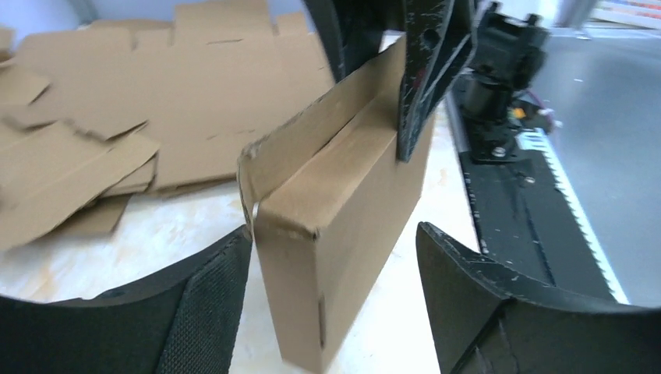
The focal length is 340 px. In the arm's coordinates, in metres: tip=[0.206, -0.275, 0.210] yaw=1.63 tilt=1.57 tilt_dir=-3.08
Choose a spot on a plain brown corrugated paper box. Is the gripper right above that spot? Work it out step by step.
Plain brown corrugated paper box: at (326, 181)
Where the gripper would land: (336, 230)
Offset right in the image ≈ -0.004 m
Offset up in the image ≈ 0.021 m
Image right, in the arm's axes = (cos(yaw), sin(yaw)) = (cos(1.63), sin(1.63)) = (-0.059, 0.998)
Image up, in the arm's axes = (-sin(yaw), cos(yaw)) = (-0.998, -0.059)
Move = offset right · image right + offset up · image up = -0.004 · (-0.059, 0.998) + 0.021 · (-0.998, -0.059) = (-0.021, -0.005) m
Target = tip + move = (0.206, -0.275) + (-0.021, -0.005) = (0.185, -0.280) m
Distance to move = √((-0.021)² + (-0.005)²) = 0.022 m
Lined up (within 0.02 m)? 0.022 ≥ 0.02, so no
